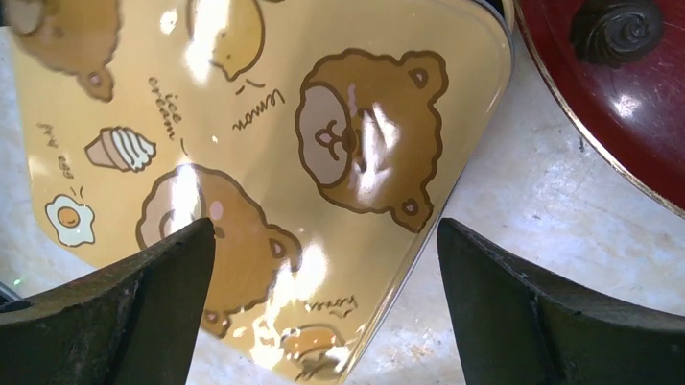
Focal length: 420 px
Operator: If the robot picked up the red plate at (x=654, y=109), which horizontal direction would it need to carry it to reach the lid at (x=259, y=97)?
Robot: left
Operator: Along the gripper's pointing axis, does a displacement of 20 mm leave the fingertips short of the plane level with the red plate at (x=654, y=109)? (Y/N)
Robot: Y
